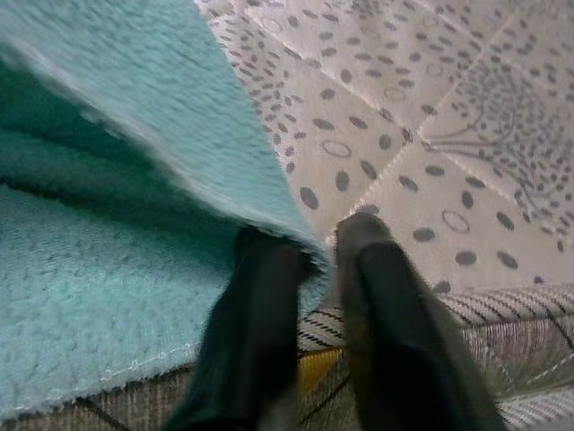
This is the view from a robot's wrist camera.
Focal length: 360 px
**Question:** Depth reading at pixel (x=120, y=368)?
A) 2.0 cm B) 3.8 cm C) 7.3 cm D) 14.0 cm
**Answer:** C

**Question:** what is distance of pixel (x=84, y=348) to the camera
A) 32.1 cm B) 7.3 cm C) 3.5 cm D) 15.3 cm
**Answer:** B

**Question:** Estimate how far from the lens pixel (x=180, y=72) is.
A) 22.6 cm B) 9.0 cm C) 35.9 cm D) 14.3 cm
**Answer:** B

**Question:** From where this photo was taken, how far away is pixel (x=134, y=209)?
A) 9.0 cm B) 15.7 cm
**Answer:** A

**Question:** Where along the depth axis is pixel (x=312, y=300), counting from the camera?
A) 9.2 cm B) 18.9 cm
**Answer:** A

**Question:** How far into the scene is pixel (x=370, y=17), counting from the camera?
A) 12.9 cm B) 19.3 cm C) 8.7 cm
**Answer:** B

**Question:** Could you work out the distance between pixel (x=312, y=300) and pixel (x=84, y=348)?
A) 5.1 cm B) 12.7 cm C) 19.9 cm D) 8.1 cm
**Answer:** A

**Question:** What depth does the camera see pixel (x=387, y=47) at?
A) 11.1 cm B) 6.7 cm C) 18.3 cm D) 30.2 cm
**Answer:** C

